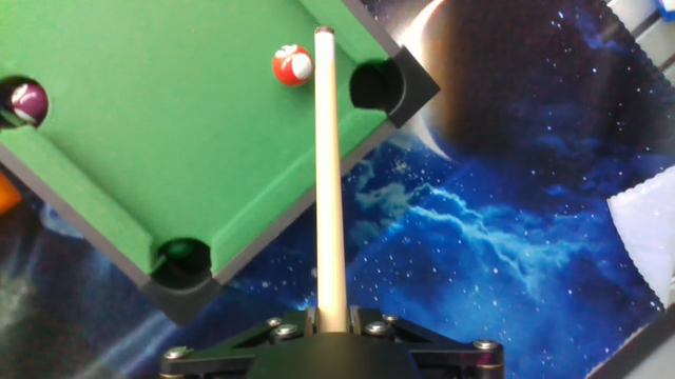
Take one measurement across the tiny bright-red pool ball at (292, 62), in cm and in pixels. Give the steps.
Real size ≈ 2.5 cm
Endpoints: (292, 44), (292, 85)
Size in pixels = 85 - 44 = 41 px
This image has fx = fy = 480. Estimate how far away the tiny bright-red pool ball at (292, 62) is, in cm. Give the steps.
Distance = focal length * real size / size in pixels = 480 * 2.5 / 41 = 29.3 cm
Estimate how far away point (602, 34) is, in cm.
39.1
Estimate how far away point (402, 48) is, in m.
0.304
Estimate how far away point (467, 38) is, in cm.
38.0
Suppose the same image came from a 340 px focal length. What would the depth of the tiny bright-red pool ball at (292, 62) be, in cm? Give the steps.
Distance = focal length * real size / size in pixels = 340 * 2.5 / 41 = 20.7 cm
